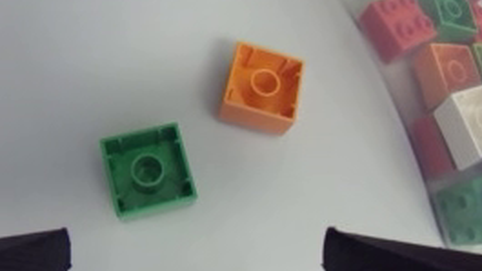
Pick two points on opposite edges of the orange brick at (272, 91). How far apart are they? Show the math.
Physical size: about 3.3 cm
Edge pixels: (229, 80), (297, 98)
Apparent size = sqrt((297 - 229)^2 + (98 - 80)^2) = 70 px
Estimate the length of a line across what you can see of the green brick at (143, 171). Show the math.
Physical size: about 3.3 cm
Edge pixels: (110, 180), (186, 161)
Apparent size = sqrt((186 - 110)^2 + (180 - 161)^2) = 78 px
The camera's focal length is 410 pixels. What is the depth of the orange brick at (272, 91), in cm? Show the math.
Distance = focal length * physical size / apparent size = 410 * 3.3 / 70 = 19.3 cm
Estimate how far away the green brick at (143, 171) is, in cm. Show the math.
Distance = focal length * physical size / apparent size = 410 * 3.3 / 78 = 17.3 cm
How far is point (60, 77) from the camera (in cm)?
19.0
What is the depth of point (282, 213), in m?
0.181
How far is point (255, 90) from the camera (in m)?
0.175
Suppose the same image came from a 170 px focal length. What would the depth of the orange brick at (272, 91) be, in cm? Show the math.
Distance = focal length * physical size / apparent size = 170 * 3.3 / 70 = 8.0 cm
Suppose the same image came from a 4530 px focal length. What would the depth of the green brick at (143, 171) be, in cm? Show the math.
Distance = focal length * physical size / apparent size = 4530 * 3.3 / 78 = 191.7 cm
